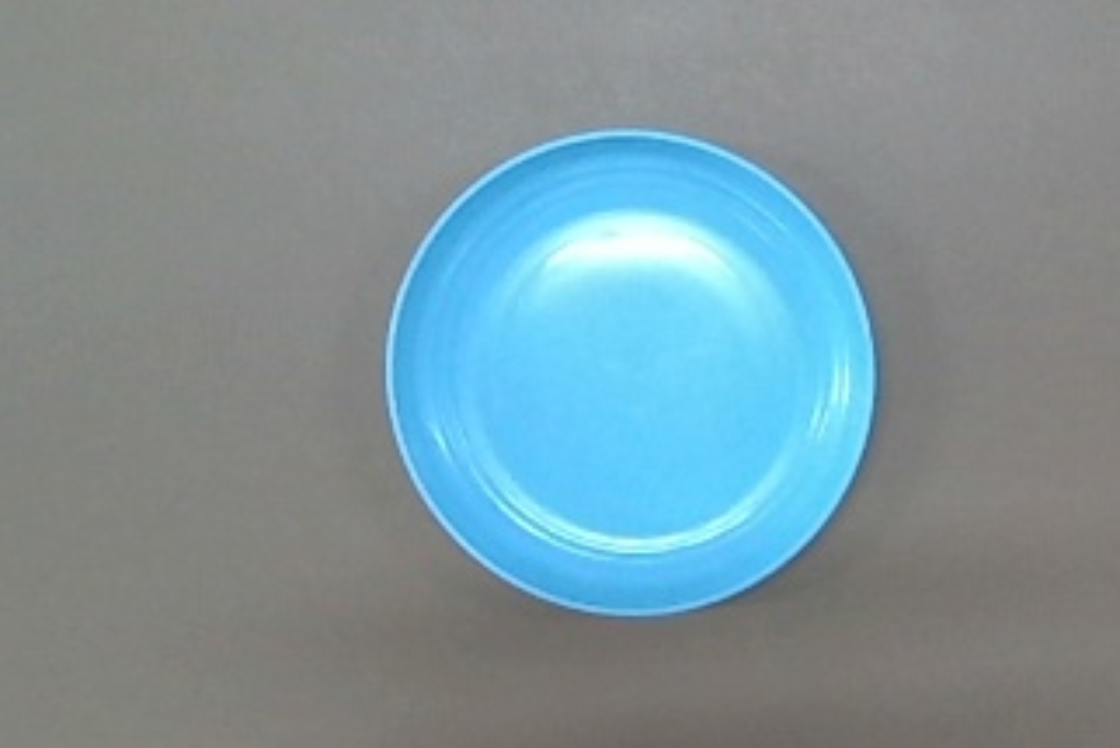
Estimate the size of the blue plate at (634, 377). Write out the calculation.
Actual size ≈ 19.8 cm
Edges: (458, 199), (805, 546)
Apparent size = √((805 − 458)² + (546 − 199)²) = 491 px
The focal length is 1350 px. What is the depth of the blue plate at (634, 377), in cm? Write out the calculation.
Depth = focal length × actual size / apparent size = 1350 × 19.8 / 491 = 54.4 cm
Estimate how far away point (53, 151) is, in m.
0.556
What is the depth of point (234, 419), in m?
0.572
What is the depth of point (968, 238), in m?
0.564
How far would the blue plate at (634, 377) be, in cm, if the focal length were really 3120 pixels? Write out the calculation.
Depth = focal length × actual size / apparent size = 3120 × 19.8 / 491 = 125.8 cm
